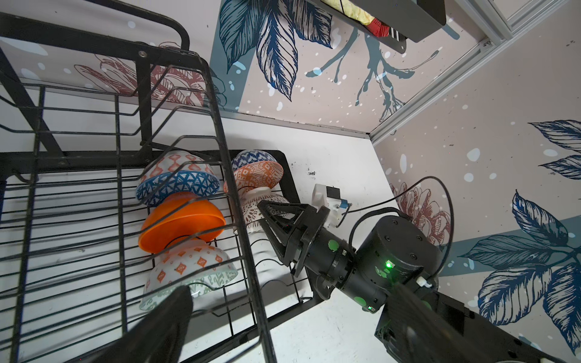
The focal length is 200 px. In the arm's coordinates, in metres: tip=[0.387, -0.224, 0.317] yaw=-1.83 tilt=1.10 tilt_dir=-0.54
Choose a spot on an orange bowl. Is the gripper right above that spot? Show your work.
Orange bowl: at (190, 224)
Spot straight below the gripper: (194, 308)
Gap right in the image: about -0.036 m
Gap up in the image: about 0.107 m
Image right, in the arm's axes = (cos(yaw), sin(yaw)) = (cos(-1.83), sin(-1.83)) = (-0.256, -0.967)
Image up, in the arm's axes = (-sin(yaw), cos(yaw)) = (0.967, -0.256)
Move = gap right * image right + gap up * image up = -0.036 * (-0.256, -0.967) + 0.107 * (0.967, -0.256) = (0.113, 0.007) m
Goal = tip + move = (0.387, -0.224) + (0.113, 0.007) = (0.500, -0.217) m
Length of the move = sqrt(0.113^2 + 0.007^2) = 0.113 m
Lined up (within 0.02 m)? 0.113 >= 0.02, so no
